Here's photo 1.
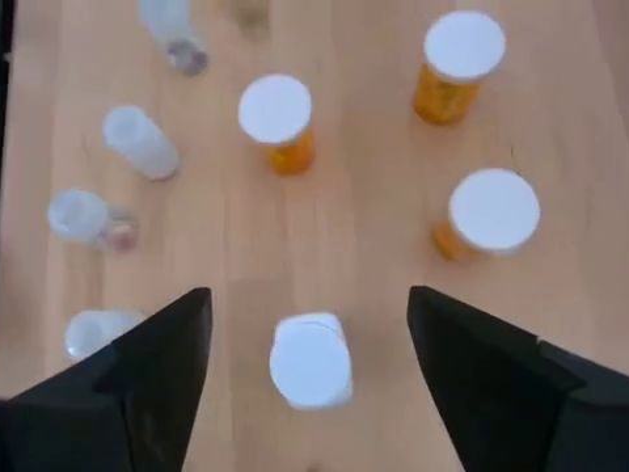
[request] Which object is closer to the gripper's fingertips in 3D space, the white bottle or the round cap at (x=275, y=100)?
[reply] round cap
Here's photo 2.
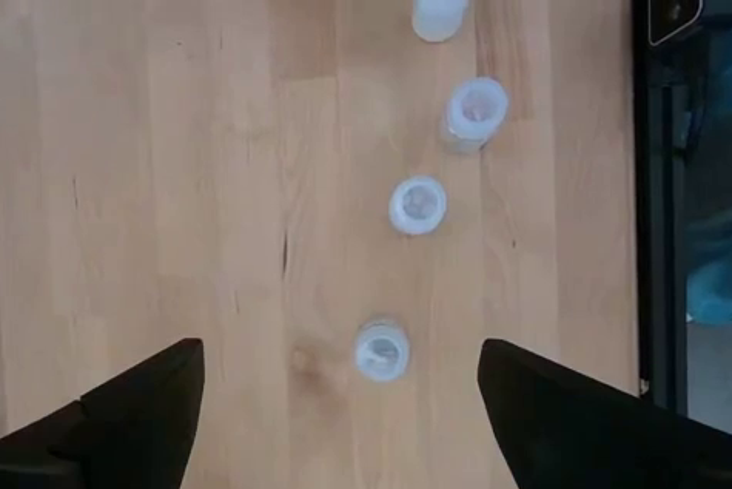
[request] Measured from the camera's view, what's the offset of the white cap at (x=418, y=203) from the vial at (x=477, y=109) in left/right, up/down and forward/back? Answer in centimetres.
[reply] 3.2 left, 5.1 down, 0.7 forward
